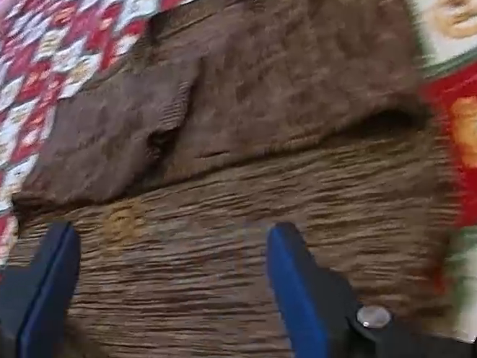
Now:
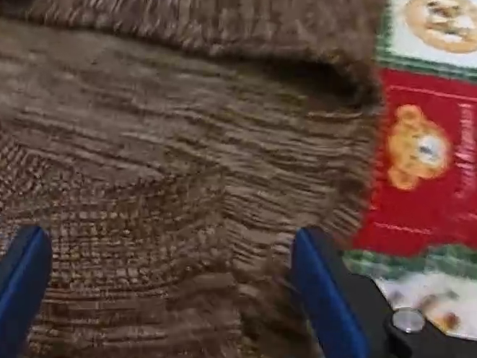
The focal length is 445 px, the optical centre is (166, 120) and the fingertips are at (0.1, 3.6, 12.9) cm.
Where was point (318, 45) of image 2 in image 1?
[379, 97]
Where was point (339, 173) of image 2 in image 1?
[430, 183]
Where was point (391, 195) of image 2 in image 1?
[475, 176]
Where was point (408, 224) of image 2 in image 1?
out of view
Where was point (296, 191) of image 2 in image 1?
[406, 211]
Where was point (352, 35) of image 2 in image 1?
[398, 75]
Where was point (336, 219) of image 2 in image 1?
[438, 217]
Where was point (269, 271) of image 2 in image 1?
[407, 277]
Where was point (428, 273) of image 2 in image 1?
out of view
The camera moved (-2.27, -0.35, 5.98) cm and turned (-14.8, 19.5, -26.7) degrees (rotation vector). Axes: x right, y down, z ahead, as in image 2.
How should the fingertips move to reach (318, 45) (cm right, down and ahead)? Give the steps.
Same point in image 1: (379, 97)
Lens distortion: too large to triangulate
Estimated depth ≈ 19.0 cm
Right of the camera ≈ 6.8 cm
Down from the camera ≈ -3.4 cm
Offset = (right, down, depth) - fingertips = (6.8, -3.4, 19.0) - (0.1, 3.6, 12.9) = (6.7, -7.0, 6.1) cm
Between the fingers? no
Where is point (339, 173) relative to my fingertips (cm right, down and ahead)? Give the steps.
Same point in image 1: (430, 183)
Lens distortion: too large to triangulate
Estimated depth ≈ 16.4 cm
Right of the camera ≈ 6.8 cm
Down from the camera ≈ 2.1 cm
Offset = (right, down, depth) - fingertips = (6.8, 2.1, 16.4) - (0.1, 3.6, 12.9) = (6.7, -1.5, 3.5) cm
Between the fingers? no
